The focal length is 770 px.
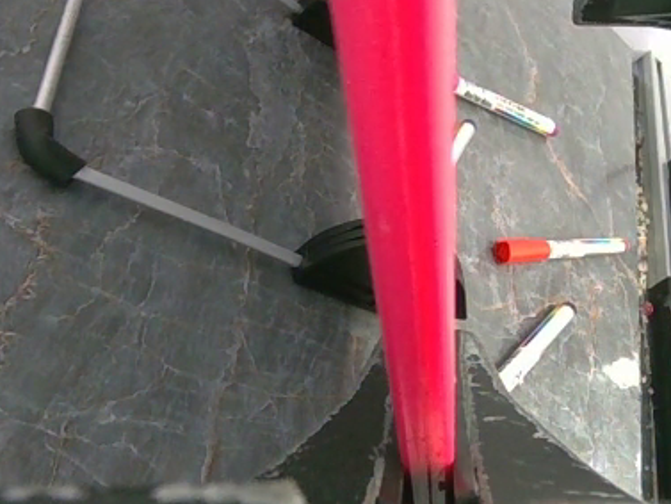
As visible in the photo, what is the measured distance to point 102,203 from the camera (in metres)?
0.26

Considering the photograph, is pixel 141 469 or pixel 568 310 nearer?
pixel 141 469

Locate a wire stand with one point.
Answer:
(73,9)

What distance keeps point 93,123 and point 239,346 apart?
0.289 feet

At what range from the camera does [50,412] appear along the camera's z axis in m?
0.21

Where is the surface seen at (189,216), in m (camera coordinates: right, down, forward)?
(-0.048, -0.012, 0.272)

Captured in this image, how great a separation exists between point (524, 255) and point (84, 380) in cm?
23.7

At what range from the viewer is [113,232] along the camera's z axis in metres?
0.25

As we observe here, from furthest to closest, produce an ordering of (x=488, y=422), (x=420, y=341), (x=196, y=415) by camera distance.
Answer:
1. (x=196, y=415)
2. (x=488, y=422)
3. (x=420, y=341)

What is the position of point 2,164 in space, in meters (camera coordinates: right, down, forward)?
(-0.096, -0.025, 0.240)

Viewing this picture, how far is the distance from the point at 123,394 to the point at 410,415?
0.16 m

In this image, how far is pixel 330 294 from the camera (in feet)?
0.97

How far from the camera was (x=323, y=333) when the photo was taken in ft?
0.93

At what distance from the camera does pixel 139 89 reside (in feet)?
0.95

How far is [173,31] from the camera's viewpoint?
0.32 m

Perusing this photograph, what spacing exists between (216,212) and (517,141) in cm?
24.7

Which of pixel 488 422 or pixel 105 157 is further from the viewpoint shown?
pixel 105 157

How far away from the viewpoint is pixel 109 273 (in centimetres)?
24.3
